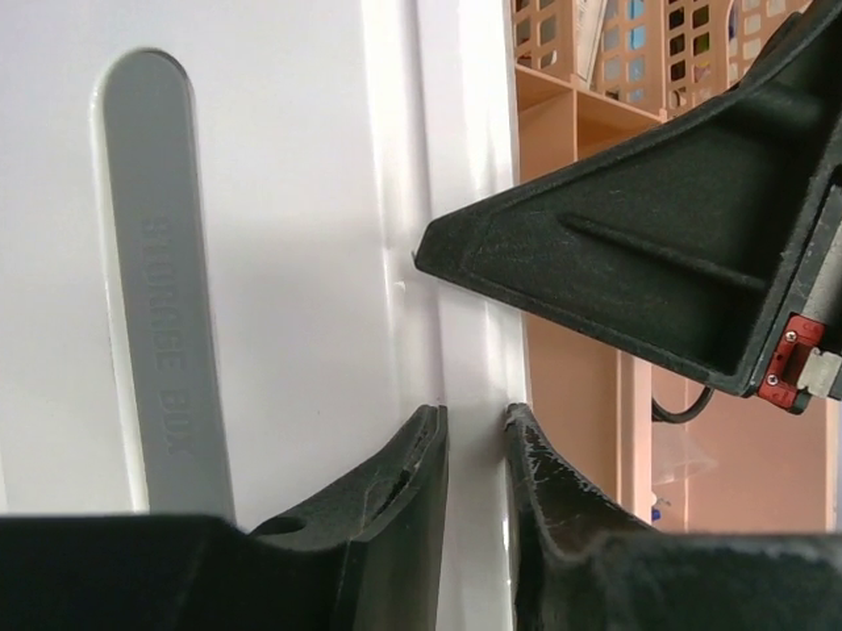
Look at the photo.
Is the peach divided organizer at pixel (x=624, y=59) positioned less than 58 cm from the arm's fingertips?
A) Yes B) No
A
